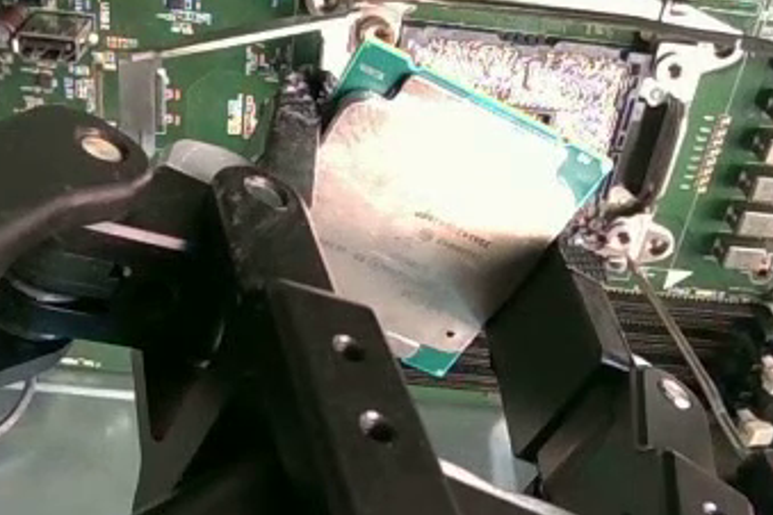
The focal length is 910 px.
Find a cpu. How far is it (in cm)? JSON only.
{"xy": [422, 185], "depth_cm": 14.0}
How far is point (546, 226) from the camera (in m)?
0.146
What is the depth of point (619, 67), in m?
0.213
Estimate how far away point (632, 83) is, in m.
0.214
